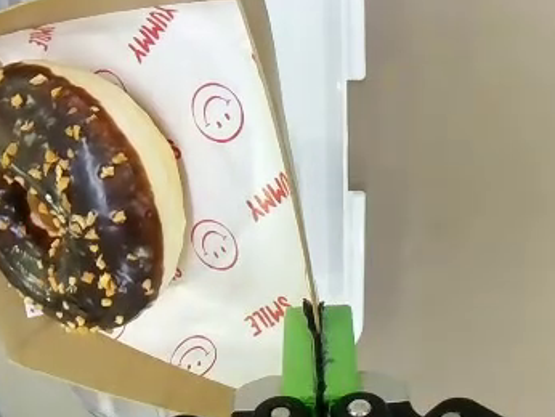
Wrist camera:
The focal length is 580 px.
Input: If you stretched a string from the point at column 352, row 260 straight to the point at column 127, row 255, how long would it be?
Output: 392 millimetres
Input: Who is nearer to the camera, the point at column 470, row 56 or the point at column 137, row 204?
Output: The point at column 137, row 204
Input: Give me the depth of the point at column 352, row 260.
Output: 530 millimetres
